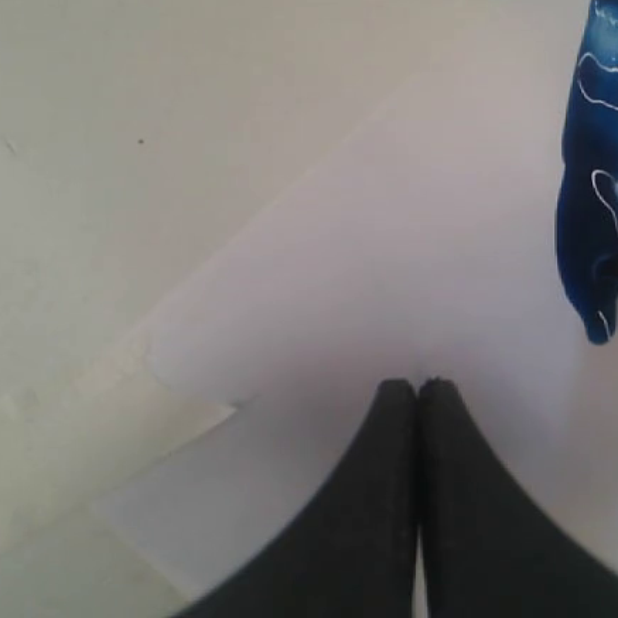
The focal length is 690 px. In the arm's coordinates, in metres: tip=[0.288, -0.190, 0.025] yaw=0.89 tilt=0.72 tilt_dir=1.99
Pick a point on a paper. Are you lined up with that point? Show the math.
Paper: pixel (423, 210)
Where the gripper would land if lowered straight down: (386, 433)
Error right in the picture ≈ 0.008 m
Error up in the picture ≈ 0.045 m
Picture right, in the arm's axes = (cos(yaw), sin(yaw)) = (cos(0.89), sin(0.89)) = (0.629, 0.777)
Picture up, in the arm's axes = (-sin(yaw), cos(yaw)) = (-0.777, 0.629)
Move = error right × picture right + error up × picture up = 0.008 × (0.629, 0.777) + 0.045 × (-0.777, 0.629) = (-0.030, 0.035) m
Goal = tip + move = (0.288, -0.190) + (-0.030, 0.035) = (0.258, -0.155) m
Length of the move = √((-0.030)² + 0.035²) = 0.046 m
Lined up (within 0.02 m)? 0.046 ≥ 0.02, so no
